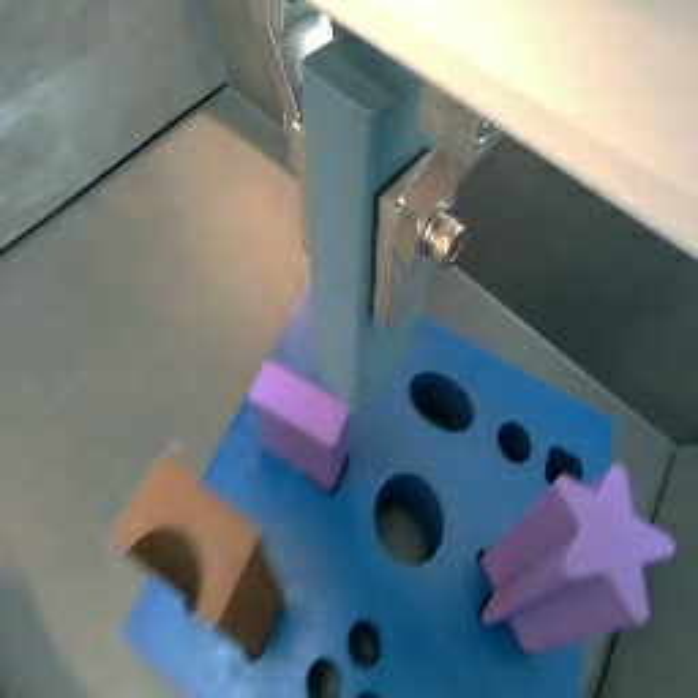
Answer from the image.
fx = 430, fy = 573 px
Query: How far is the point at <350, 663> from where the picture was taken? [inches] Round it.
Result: around 9 in
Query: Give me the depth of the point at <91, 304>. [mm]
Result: around 382 mm
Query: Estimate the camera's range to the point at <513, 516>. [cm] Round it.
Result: around 26 cm
